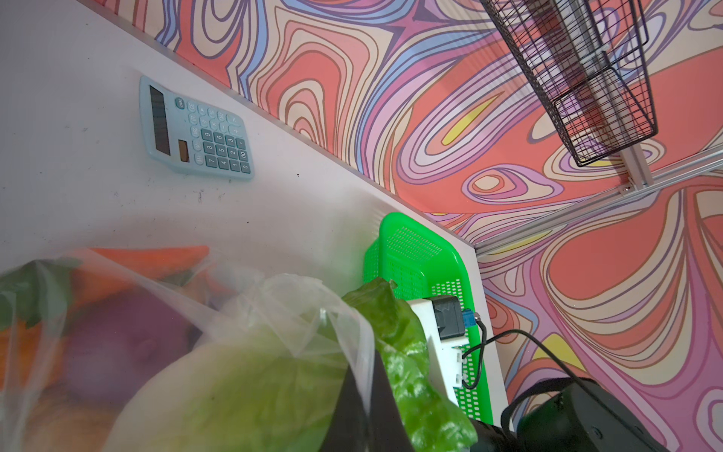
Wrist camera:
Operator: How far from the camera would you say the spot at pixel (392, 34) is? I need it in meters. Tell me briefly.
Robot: Depth: 0.428 m.
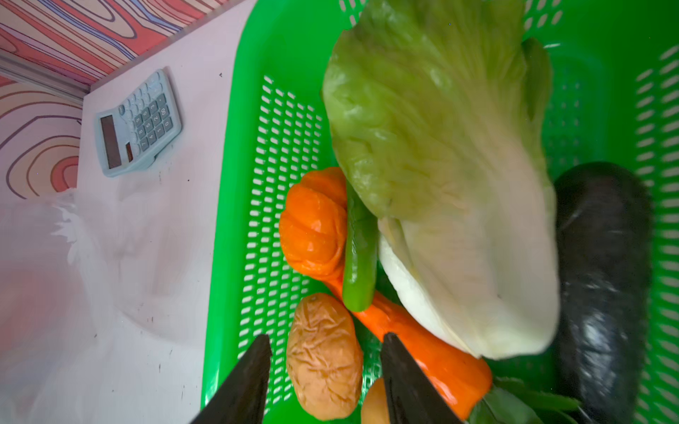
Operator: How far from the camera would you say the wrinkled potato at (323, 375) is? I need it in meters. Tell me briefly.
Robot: Depth: 0.165 m.
